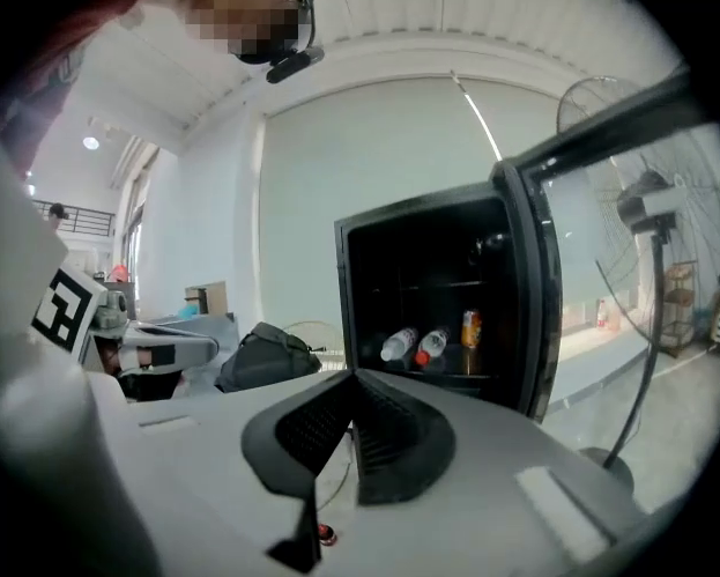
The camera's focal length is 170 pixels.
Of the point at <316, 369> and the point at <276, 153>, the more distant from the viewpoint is the point at <276, 153>.
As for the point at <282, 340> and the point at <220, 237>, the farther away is the point at <220, 237>.
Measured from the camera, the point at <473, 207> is 27.9 cm away.
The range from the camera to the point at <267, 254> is 116.9 cm.
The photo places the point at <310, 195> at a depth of 108.0 cm.
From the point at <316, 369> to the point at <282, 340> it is 21.0 cm.
